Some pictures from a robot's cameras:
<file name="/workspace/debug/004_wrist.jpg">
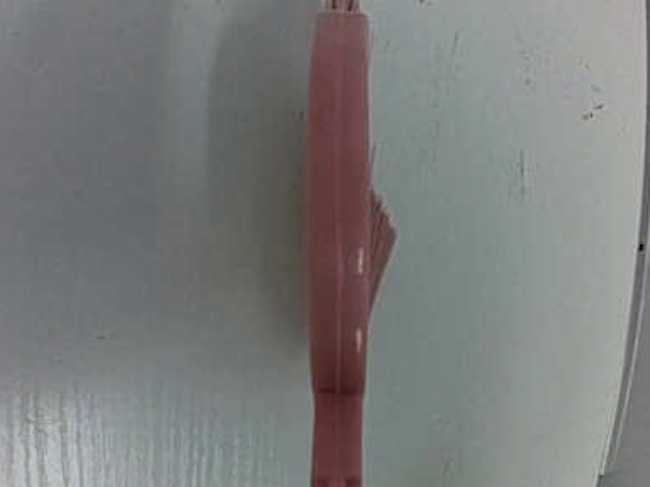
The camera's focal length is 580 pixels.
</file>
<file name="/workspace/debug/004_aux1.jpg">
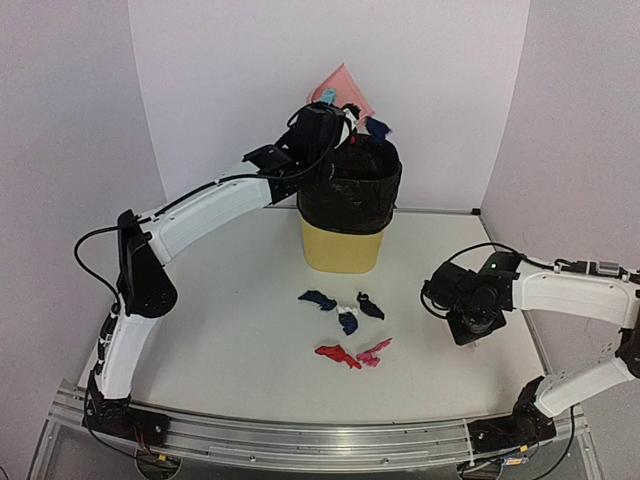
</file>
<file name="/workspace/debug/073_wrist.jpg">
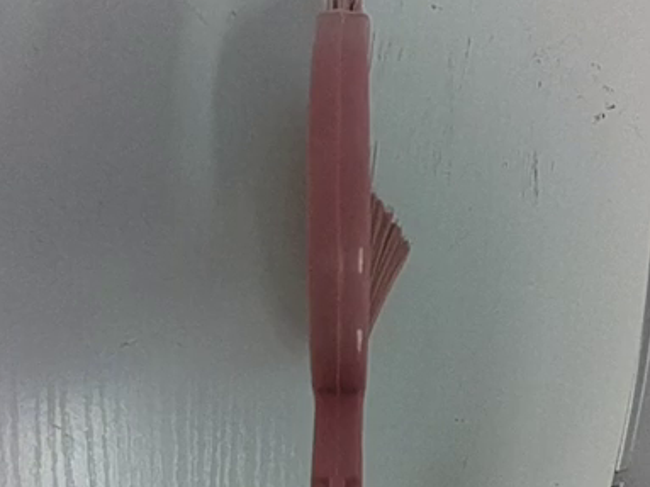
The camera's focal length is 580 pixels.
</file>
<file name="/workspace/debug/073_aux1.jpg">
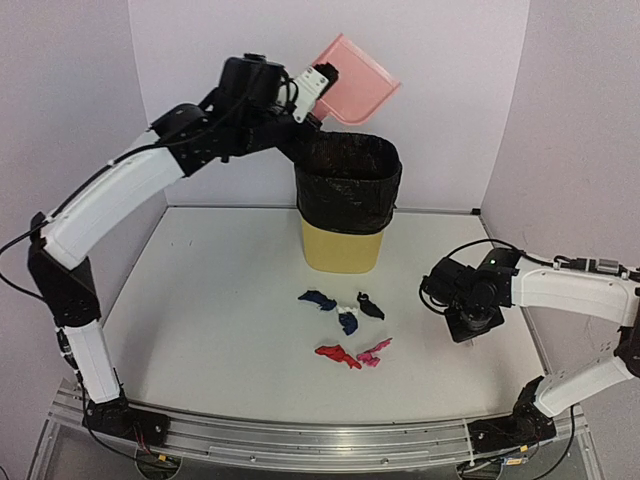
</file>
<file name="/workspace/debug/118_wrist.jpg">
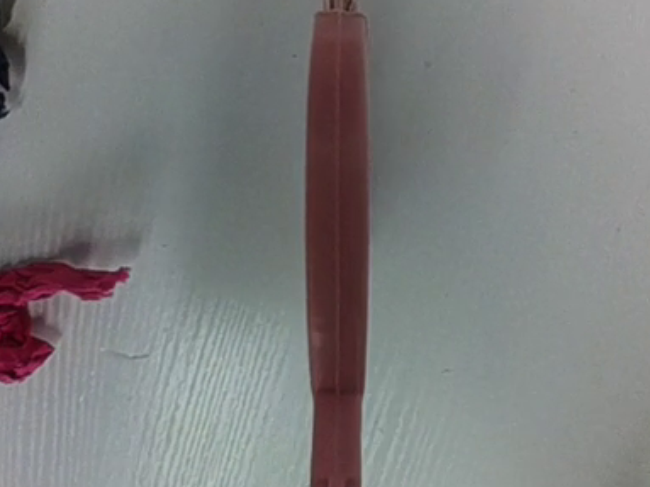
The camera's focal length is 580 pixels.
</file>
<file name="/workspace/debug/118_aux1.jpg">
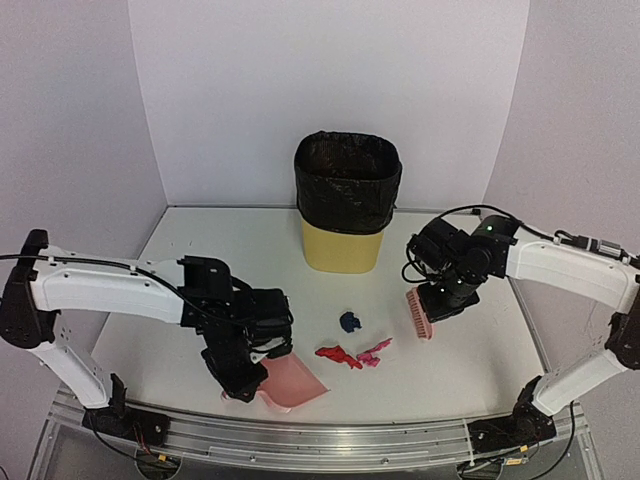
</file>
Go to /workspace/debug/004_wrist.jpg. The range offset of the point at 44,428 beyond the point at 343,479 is 8cm.
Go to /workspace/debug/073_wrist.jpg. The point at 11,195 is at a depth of 16cm.
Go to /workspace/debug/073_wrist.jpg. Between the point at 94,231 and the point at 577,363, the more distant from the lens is the point at 577,363.
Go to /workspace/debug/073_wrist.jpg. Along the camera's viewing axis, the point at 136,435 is 18cm out.
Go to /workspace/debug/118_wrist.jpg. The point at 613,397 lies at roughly 24cm from the camera.
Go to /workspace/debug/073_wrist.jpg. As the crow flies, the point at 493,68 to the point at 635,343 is 16cm.
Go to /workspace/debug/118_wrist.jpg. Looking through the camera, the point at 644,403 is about 25cm away.
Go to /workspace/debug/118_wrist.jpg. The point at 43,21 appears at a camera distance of 20cm.
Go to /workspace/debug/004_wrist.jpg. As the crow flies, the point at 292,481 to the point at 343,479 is 13cm.
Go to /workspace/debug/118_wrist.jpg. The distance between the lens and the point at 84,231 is 21cm.
